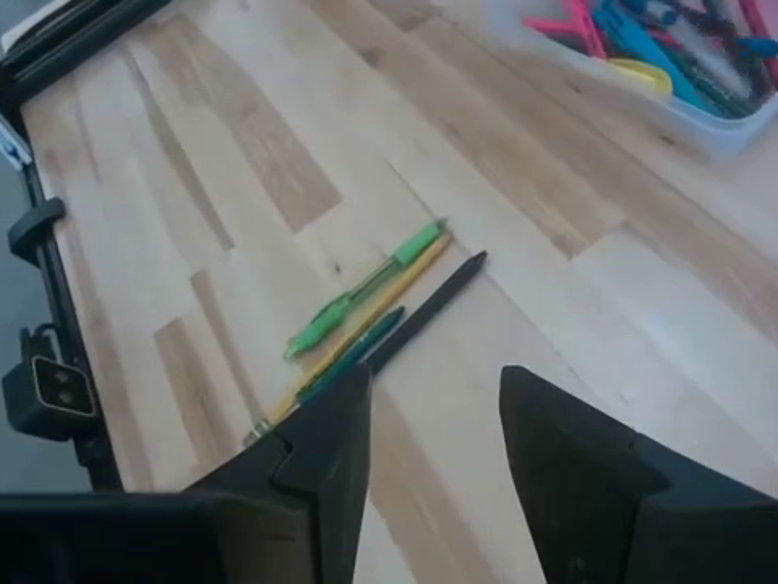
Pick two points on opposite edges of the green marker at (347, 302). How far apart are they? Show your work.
True span ≈ 14.3 cm
Endpoints: (284, 357), (443, 219)
Span in pixels = √((443 - 284)² + (357 - 219)²) = 211 px
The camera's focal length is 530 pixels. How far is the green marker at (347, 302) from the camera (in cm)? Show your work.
Depth = focal length · true span / span in pixels = 530 · 14.3 / 211 = 35.9 cm
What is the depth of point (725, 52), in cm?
34.4
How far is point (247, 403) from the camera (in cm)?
34.9
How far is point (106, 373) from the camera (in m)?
0.395
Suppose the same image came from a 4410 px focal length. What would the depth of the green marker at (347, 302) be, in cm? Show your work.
Depth = focal length · true span / span in pixels = 4410 · 14.3 / 211 = 298.9 cm
